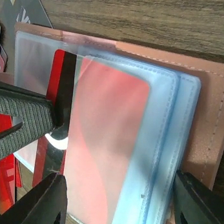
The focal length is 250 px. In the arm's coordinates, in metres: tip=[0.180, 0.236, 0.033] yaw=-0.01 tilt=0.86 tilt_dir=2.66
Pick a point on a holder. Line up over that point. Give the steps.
Holder: pixel (213, 110)
Going straight down, the gripper lands at: (140, 178)
Gap right in the image: about 0.027 m
Gap up in the image: about 0.031 m
Image right, in the arm's axes = (cos(yaw), sin(yaw)) = (cos(-0.01), sin(-0.01)) = (1.000, -0.010)
Image up, in the arm's axes = (-sin(yaw), cos(yaw)) = (0.010, 1.000)
Move = gap right * image right + gap up * image up = 0.027 * (1.000, -0.010) + 0.031 * (0.010, 1.000) = (0.027, 0.031) m
Target = tip + move = (0.180, 0.236) + (0.027, 0.031) = (0.207, 0.267) m
Length of the move = sqrt(0.027^2 + 0.031^2) = 0.041 m
Lined up to begin with (within 0.02 m)? 0.041 >= 0.02, so no
